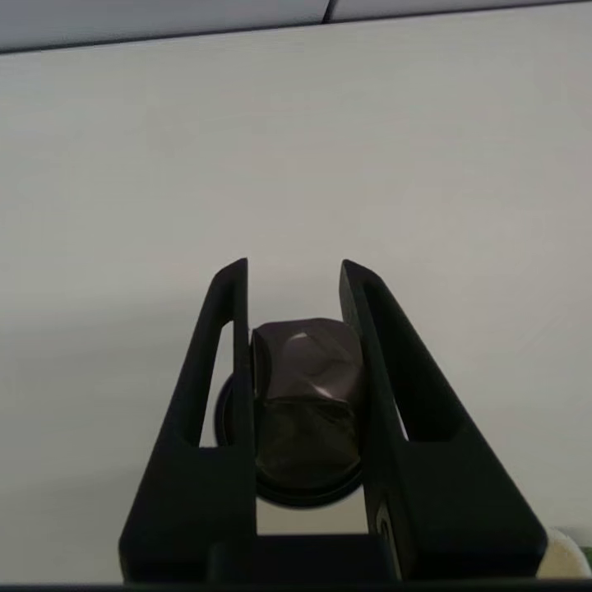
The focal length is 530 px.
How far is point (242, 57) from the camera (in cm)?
24.3
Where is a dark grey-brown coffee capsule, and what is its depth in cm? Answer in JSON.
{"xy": [307, 394], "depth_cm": 8.9}
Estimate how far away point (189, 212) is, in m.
0.238
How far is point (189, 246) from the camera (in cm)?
23.7
